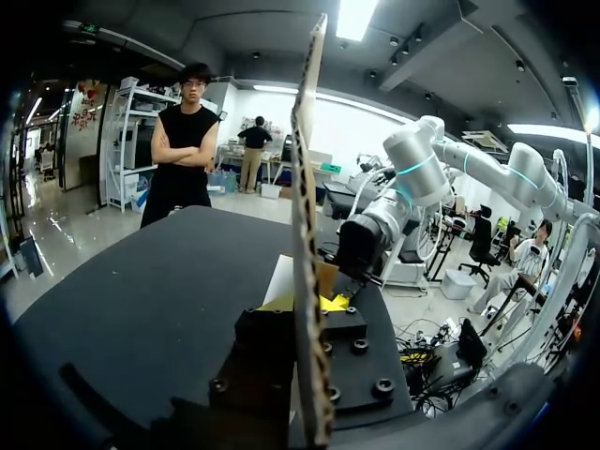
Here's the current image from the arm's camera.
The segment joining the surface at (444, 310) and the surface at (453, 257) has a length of 2.11 meters.
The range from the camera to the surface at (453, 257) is 2.92 meters.
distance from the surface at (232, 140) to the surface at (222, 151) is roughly 0.51 meters
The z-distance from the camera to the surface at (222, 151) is 4.23 meters.
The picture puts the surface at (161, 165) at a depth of 0.99 meters.
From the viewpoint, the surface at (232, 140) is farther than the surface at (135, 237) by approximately 4.13 meters.
